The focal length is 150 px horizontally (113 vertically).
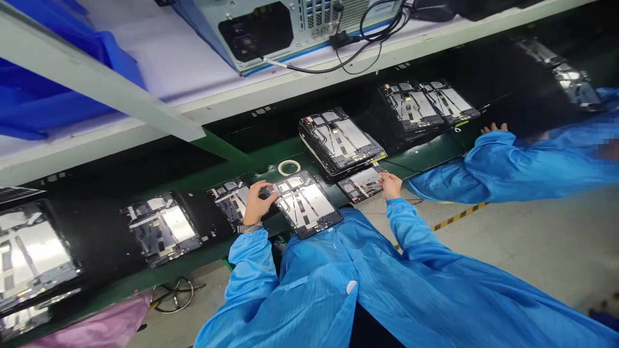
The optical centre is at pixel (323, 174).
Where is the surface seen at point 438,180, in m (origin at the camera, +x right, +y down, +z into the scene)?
(0.673, 0.043, 0.888)

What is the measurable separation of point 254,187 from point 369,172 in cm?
49.7

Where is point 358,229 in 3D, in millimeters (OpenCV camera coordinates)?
(108, 219, 462)

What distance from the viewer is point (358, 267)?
235mm

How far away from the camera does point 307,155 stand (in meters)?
0.716

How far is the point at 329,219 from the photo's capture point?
0.463 meters

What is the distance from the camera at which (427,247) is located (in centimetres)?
38.0

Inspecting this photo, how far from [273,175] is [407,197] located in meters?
1.272

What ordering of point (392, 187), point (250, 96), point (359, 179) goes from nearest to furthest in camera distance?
1. point (250, 96)
2. point (392, 187)
3. point (359, 179)

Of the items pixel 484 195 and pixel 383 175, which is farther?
pixel 484 195

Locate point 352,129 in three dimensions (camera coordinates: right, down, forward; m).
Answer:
(0.092, -0.188, 0.474)

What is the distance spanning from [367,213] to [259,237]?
1.198 meters

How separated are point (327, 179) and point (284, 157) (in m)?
0.259

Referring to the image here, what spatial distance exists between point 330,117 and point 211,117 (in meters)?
0.316

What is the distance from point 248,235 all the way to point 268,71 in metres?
0.507

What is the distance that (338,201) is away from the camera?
71.2cm

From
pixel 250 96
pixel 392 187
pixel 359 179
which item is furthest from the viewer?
pixel 359 179

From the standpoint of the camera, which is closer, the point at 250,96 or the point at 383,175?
the point at 250,96

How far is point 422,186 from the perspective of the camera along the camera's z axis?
95.6 centimetres

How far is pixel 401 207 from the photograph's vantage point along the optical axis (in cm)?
45.4

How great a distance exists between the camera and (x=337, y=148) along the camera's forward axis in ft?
1.480

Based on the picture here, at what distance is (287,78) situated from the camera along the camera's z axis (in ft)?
1.039
